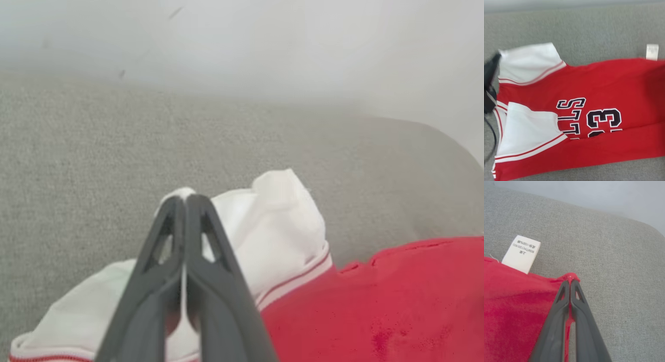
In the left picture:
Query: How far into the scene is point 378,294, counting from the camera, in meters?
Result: 0.297m
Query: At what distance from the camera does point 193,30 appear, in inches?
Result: 18.7in
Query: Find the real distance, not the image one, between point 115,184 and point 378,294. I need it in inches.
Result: 7.6in
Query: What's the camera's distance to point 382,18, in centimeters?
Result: 60.0cm
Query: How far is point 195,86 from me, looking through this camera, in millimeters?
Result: 542mm
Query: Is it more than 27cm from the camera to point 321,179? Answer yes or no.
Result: yes
